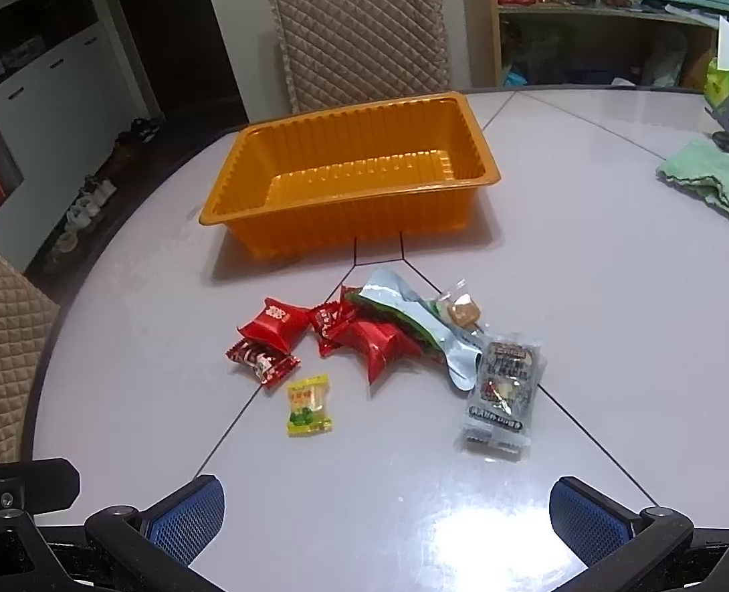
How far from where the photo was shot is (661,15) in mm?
929

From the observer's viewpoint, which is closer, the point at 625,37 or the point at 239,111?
the point at 625,37

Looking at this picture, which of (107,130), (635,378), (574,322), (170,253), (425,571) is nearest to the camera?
(425,571)

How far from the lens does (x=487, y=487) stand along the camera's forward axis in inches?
11.51

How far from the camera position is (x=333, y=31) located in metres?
1.190

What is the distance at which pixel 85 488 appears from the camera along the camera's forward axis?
342 mm

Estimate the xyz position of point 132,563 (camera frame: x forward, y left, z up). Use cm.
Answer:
(6.6, 3.9, -4.2)

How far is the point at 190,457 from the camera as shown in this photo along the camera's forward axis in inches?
13.70

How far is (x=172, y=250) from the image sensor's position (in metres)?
0.554

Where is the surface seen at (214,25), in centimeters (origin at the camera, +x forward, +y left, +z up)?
(268.0, 93.0, 170.0)

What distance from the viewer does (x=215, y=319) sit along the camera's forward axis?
1.485 ft

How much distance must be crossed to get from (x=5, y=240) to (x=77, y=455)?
2079 mm

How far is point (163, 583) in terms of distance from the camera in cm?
6.2

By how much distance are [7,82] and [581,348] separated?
103.57 inches

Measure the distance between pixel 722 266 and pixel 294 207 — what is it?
0.405 metres

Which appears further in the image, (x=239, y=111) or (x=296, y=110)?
(x=239, y=111)

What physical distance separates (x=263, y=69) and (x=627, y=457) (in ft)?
5.115

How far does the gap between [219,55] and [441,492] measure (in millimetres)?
3177

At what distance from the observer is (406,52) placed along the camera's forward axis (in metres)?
1.219

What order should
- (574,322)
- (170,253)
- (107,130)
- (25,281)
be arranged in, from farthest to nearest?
(107,130), (25,281), (170,253), (574,322)

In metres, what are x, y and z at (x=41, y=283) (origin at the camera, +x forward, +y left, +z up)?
(1.979, 1.502, 0.107)

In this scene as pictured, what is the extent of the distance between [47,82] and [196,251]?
2.421 m
